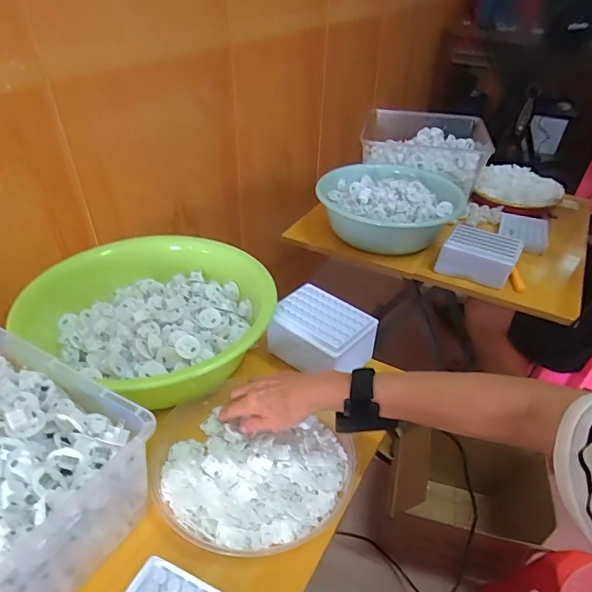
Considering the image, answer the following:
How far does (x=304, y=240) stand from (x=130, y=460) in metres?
0.651

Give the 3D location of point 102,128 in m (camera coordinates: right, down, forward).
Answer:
(-0.335, -0.282, 0.790)

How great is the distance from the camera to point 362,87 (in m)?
1.842

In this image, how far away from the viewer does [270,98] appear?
1181 mm

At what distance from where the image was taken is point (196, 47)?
2.911 ft

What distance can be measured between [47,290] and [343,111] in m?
1.521

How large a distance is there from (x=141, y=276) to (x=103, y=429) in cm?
35.8

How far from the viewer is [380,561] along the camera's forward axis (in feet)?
2.822

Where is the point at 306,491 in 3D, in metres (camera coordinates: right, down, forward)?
(0.012, 0.223, 0.471)

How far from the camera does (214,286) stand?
0.724 m

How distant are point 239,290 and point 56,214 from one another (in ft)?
1.063

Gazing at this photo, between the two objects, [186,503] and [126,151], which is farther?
[126,151]

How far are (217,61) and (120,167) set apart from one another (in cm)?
30.0

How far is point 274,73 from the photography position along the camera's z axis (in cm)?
112.3

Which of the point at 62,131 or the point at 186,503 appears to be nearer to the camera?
the point at 186,503

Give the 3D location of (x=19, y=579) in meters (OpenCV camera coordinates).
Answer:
(-0.212, 0.217, 0.305)

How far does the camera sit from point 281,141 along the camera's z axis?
135.9 centimetres

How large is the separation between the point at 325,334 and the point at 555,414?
0.294 m

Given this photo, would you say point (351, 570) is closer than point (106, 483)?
No

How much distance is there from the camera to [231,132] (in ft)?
3.722

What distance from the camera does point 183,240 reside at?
726mm

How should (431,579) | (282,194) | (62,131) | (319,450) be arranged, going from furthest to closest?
(282,194)
(431,579)
(62,131)
(319,450)

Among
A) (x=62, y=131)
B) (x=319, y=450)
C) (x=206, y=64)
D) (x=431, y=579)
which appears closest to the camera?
(x=319, y=450)
